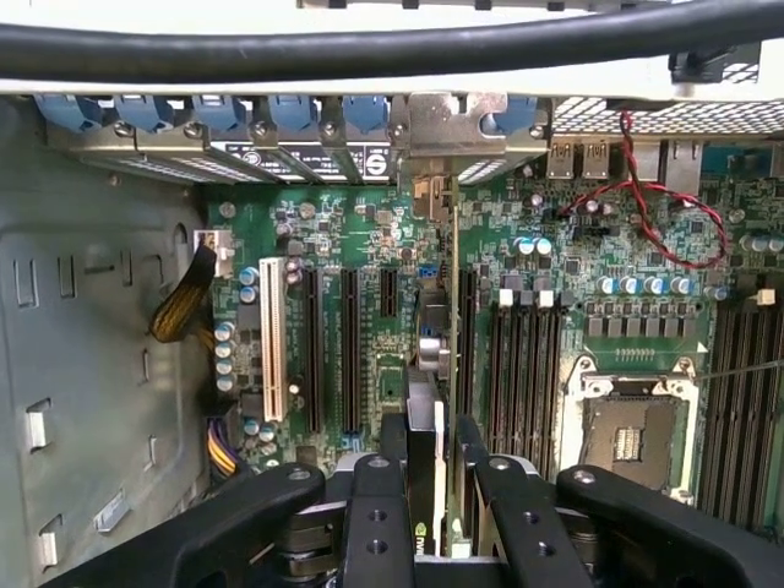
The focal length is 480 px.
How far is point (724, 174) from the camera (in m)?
0.25
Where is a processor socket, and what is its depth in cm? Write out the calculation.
Position in the image: (631, 434)
Endpoints: (559, 423), (695, 431)
Apparent span = √((695 − 559)² + (431 − 423)²) = 136 px
Physical span ≈ 7.9 cm
Distance from the camera = focal length × physical span / apparent span = 480 × 7.9 / 136 = 27.9 cm
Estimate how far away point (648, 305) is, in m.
0.26
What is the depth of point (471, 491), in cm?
11.6
